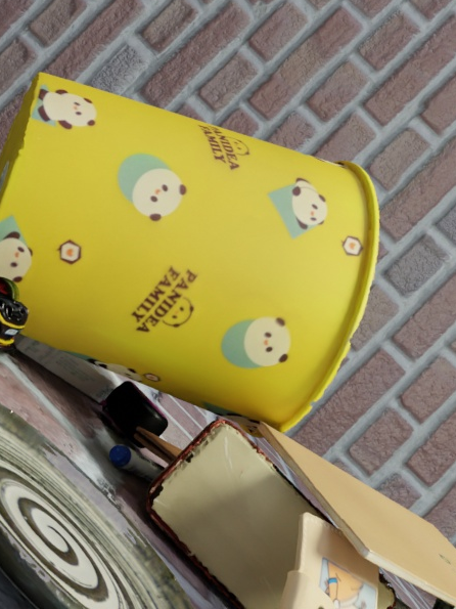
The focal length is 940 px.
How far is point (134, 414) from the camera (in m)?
0.792
